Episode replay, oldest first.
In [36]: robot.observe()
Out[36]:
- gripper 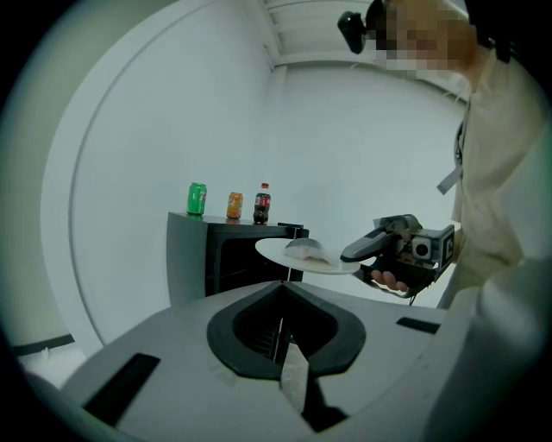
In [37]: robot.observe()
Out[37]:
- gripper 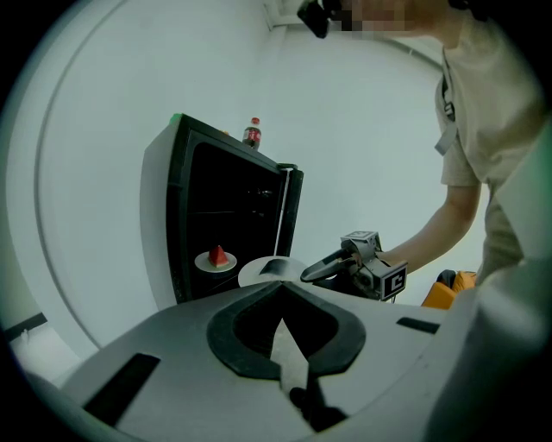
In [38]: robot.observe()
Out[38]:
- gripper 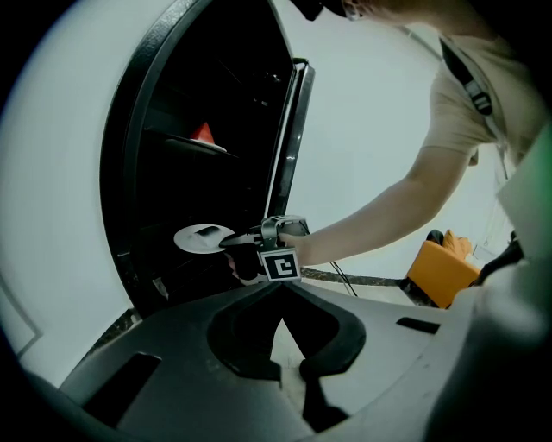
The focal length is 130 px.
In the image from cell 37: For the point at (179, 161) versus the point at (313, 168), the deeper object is the point at (313, 168).
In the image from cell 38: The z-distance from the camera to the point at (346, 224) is 8.1 inches.
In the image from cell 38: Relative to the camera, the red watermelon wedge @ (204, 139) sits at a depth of 9.2 inches.
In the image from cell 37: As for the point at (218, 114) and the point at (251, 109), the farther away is the point at (251, 109).
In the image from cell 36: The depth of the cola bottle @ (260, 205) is 19.2 inches.
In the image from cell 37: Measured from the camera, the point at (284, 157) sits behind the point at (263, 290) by 27.5 inches.
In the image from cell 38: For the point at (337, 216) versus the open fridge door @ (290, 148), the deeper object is the point at (337, 216).
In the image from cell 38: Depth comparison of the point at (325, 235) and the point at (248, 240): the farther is the point at (248, 240).
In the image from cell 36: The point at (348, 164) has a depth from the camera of 31.0 inches.
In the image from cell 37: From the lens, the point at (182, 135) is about 5.7 inches away.
